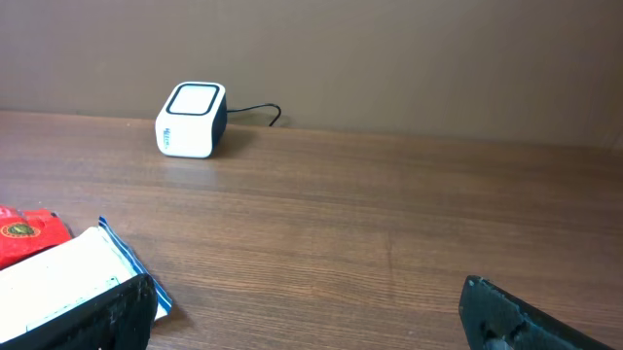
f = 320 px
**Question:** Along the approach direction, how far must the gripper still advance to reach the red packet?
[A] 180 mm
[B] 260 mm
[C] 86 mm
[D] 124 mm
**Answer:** [A]

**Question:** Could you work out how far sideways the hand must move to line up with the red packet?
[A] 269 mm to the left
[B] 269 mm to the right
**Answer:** [A]

